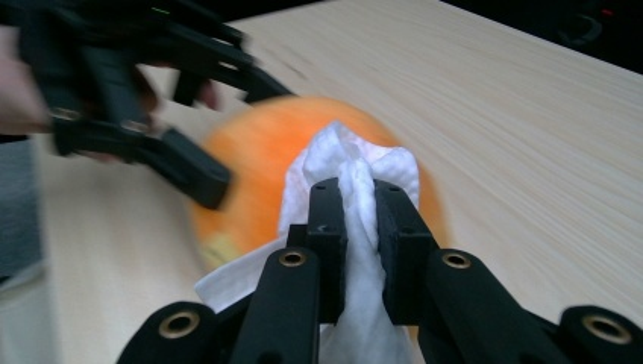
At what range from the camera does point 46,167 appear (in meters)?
0.273

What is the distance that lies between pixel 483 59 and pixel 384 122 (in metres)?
0.197

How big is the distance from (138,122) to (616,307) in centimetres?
27.2

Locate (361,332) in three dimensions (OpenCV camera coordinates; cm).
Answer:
(0.9, 3.4, 7.5)

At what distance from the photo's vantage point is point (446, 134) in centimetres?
30.5

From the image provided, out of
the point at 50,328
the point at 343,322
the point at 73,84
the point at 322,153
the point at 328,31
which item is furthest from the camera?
the point at 328,31

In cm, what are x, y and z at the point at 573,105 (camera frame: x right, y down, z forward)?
(26.3, -8.0, 34.0)

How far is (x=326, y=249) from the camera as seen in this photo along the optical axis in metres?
0.073

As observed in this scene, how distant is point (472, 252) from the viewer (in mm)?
217

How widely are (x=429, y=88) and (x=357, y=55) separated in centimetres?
11.0

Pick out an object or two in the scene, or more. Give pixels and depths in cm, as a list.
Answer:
- white wipe [357, 173]: 10.1 cm

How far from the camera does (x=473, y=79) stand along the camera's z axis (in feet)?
1.240

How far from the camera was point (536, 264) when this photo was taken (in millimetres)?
210

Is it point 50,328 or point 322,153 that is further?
point 50,328

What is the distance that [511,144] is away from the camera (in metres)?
0.295

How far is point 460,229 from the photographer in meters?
0.230

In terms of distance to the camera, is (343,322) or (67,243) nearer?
(343,322)
